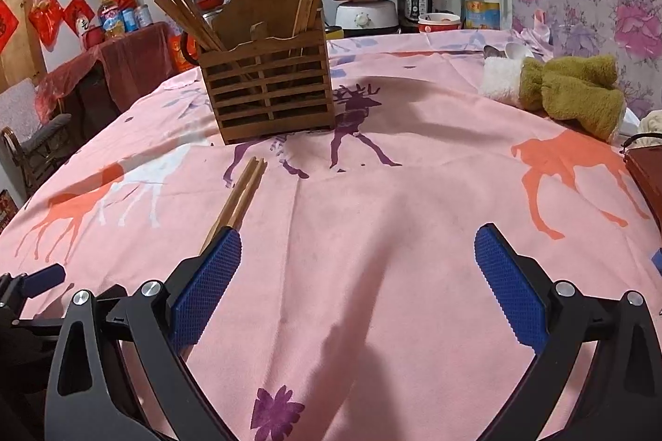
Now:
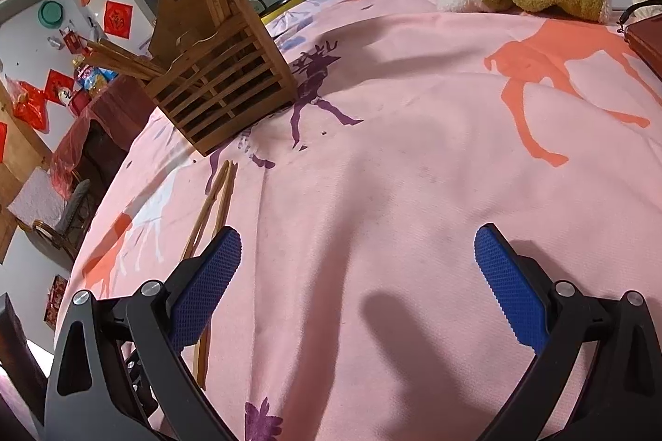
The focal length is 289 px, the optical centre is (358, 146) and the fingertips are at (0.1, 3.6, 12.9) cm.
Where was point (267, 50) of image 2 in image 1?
[327, 72]
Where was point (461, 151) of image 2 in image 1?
[485, 213]
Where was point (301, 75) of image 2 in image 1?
[340, 106]
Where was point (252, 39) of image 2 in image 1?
[321, 58]
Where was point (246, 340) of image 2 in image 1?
[263, 329]
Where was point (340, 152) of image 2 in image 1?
[382, 185]
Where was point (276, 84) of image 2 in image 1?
[324, 106]
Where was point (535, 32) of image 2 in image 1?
[555, 136]
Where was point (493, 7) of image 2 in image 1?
[525, 105]
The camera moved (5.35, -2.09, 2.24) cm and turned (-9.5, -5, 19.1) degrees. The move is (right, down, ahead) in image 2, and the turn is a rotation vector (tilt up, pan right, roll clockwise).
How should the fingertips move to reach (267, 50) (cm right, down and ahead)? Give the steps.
In image 1: (327, 72)
Lens distortion: too large to triangulate
Estimated depth ≈ 27.0 cm
Right of the camera ≈ -9.2 cm
Down from the camera ≈ -9.7 cm
Offset = (right, down, depth) - fingertips = (-9.2, -9.7, 27.0) - (0.1, 3.6, 12.9) = (-9.3, -13.3, 14.1) cm
Between the fingers? no
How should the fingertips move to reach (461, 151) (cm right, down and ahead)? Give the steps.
In image 1: (485, 213)
Lens distortion: too large to triangulate
Estimated depth ≈ 16.2 cm
Right of the camera ≈ 6.1 cm
Down from the camera ≈ 0.3 cm
Offset = (right, down, depth) - fingertips = (6.1, 0.3, 16.2) - (0.1, 3.6, 12.9) = (6.0, -3.3, 3.3) cm
Between the fingers? no
